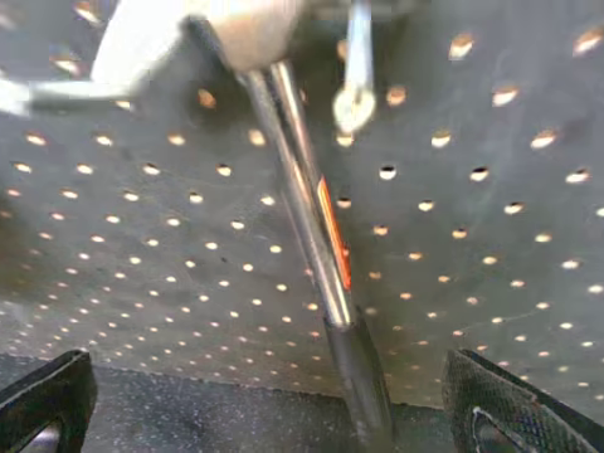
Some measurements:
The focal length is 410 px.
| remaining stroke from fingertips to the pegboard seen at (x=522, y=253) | 5.3 cm. |
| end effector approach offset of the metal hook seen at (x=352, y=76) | 3.8 cm. |
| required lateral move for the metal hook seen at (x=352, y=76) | Right. |
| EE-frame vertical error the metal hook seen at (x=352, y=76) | 5.9 cm up. |
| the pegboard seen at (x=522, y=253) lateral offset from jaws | 8.9 cm right. |
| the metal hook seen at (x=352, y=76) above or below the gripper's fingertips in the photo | Above. |
